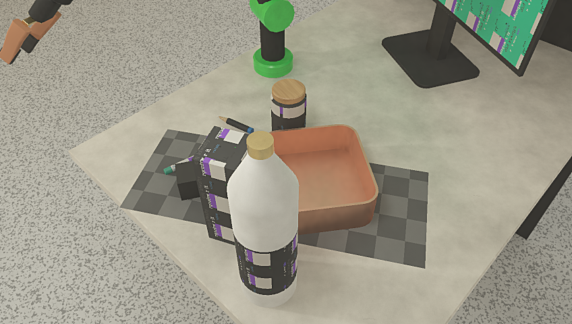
Query: Report the depth value at the monitor located at 485,23. [centimetres] Leave out the unit.
Result: 91.7
Query: How far away does the bin located at 328,177 sit from the point where this was shot? [centimetres] Leave out the unit.
Result: 87.6
Query: Which of these two is further from the camera: the jar located at 288,104, the spot at pixel 545,61?
Result: spot at pixel 545,61
Query: Is the spot at pixel 282,154 in excess of 220 cm from the lens? (yes/no)
Result: no
Query: So how far away from us is the spot at pixel 414,27 in this picture? [centimetres] Leave out the unit.
Result: 125.3
